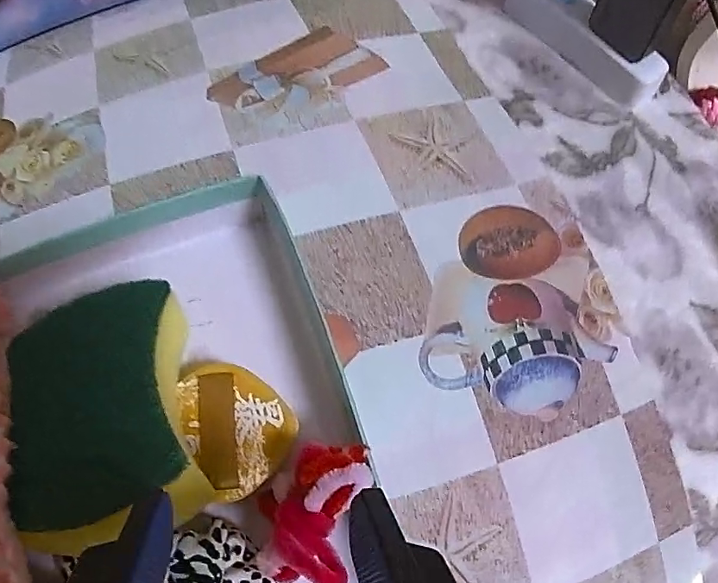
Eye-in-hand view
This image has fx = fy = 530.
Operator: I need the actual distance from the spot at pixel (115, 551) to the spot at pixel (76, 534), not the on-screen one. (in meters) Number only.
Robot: 0.065
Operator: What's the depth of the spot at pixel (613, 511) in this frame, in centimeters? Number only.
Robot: 20.1
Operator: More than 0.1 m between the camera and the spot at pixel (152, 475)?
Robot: Yes.
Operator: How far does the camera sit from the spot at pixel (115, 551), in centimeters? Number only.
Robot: 7.9
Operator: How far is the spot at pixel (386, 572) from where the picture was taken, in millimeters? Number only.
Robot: 82
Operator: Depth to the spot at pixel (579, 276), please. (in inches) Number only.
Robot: 9.7
